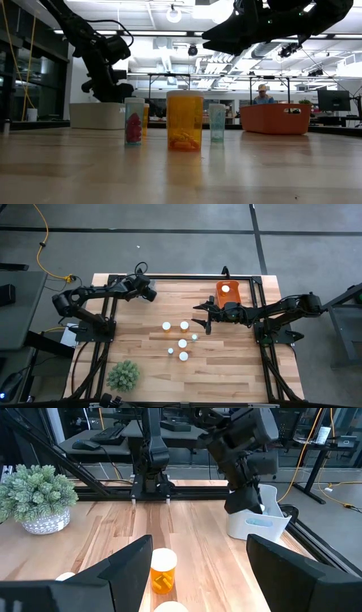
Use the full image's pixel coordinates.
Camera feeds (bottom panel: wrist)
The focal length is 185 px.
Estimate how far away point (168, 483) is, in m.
0.629
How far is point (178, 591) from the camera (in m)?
0.317
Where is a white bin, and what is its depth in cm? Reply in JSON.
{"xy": [257, 522], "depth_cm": 41.3}
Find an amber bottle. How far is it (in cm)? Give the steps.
Location: (163, 573)
Edge pixels: (159, 593), (166, 548)
Span in pixels = √((166 − 159)² + (593 − 548)²) = 46 px
Real span ≈ 7.5 cm
Depth = focal length × real span ÷ span in pixels = 185 × 7.5 ÷ 46 = 30.2 cm
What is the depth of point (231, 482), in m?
0.404
